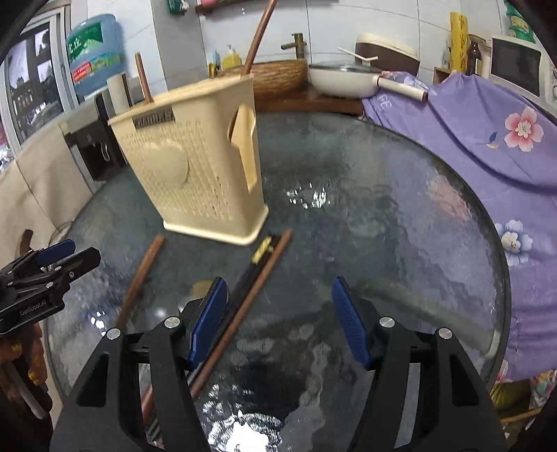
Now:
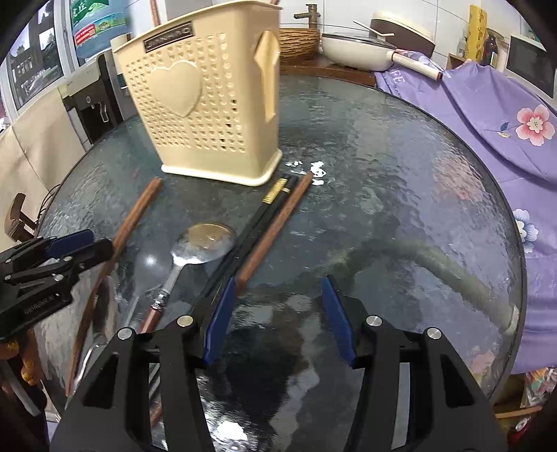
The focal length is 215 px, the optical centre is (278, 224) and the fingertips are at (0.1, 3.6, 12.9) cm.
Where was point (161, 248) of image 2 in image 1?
[169, 301]
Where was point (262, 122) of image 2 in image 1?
[245, 192]
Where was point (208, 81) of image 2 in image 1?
[193, 160]
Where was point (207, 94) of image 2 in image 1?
[194, 171]
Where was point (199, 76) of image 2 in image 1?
[185, 155]
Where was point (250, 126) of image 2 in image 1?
[234, 197]
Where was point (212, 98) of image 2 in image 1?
[198, 175]
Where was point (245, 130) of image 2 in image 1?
[231, 201]
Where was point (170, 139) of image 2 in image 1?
[168, 204]
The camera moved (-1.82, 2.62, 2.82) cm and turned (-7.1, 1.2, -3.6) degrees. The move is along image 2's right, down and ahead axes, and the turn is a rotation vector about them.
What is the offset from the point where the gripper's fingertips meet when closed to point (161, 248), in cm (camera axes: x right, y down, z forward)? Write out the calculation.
In image 1: (169, 301)
Lens distortion: too large to triangulate
Estimated depth ≈ 15.7 cm
Right of the camera ≈ -9.6 cm
Down from the camera ≈ 1.9 cm
From the fingertips = (right, down, depth) - fingertips = (-9.6, 1.9, 15.7) - (0.1, 3.6, 12.9) = (-9.7, -1.7, 2.8) cm
Would closing now pinch that exact spot? no
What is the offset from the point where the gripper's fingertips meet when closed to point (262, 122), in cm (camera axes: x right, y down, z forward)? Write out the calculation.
In image 1: (245, 192)
Lens distortion: too large to triangulate
Estimated depth ≈ 15.4 cm
Right of the camera ≈ -1.2 cm
Down from the camera ≈ -8.0 cm
From the fingertips = (right, down, depth) - fingertips = (-1.2, -8.0, 15.4) - (0.1, 3.6, 12.9) = (-1.3, -11.6, 2.5) cm
Would closing now pinch that exact spot? no
